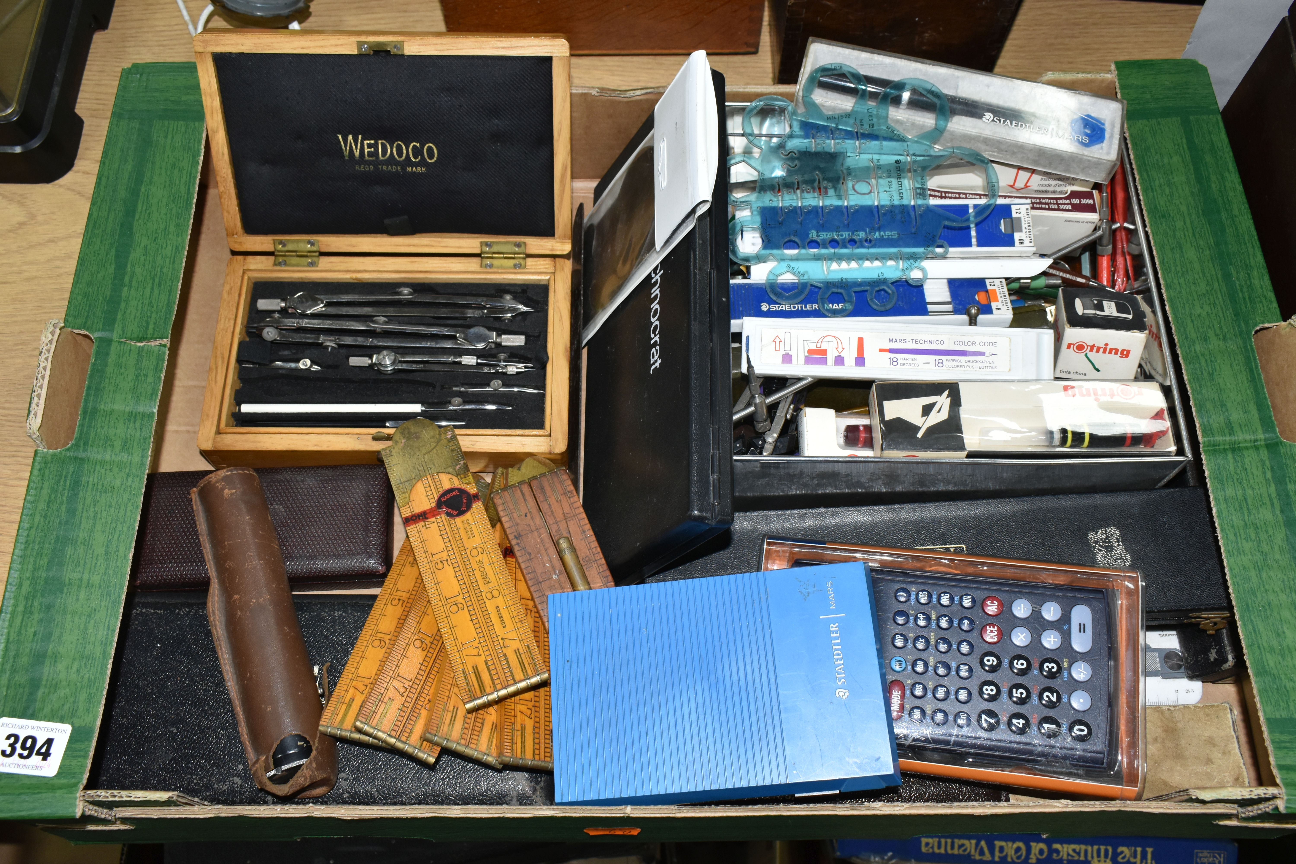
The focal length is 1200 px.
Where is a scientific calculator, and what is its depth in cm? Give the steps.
Location: (1004, 666)
Endpoints: (769, 539), (1139, 741)
Apparent size = √((1139 - 769)² + (741 - 539)²) = 422 px
Actual size ≈ 20.2 cm
Depth = focal length × actual size / apparent size = 1200 × 20.2 / 422 = 57.4 cm
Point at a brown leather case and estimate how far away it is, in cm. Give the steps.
Location: (259, 631)
Endpoints: (220, 470), (301, 797)
Apparent size = √((301 - 220)² + (797 - 470)²) = 337 px
Actual size ≈ 16.5 cm
Depth = focal length × actual size / apparent size = 1200 × 16.5 / 337 = 58.8 cm
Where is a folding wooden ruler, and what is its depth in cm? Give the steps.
Location: (463, 566)
Endpoints: (408, 421), (509, 696)
Apparent size = √((509 - 408)² + (696 - 421)²) = 293 px
Actual size ≈ 14.7 cm
Depth = focal length × actual size / apparent size = 1200 × 14.7 / 293 = 60.2 cm
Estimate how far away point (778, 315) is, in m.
0.657
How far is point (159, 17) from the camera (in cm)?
74.8
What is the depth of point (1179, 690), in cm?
64.8
